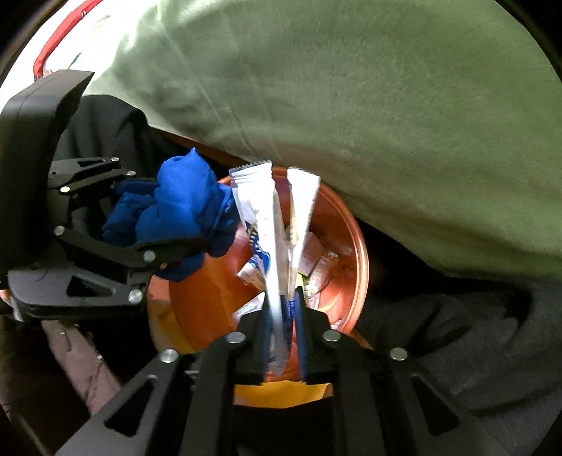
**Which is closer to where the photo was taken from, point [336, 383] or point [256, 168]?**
point [336, 383]

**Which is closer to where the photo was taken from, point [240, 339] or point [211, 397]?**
point [211, 397]

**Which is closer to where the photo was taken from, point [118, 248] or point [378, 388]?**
point [378, 388]

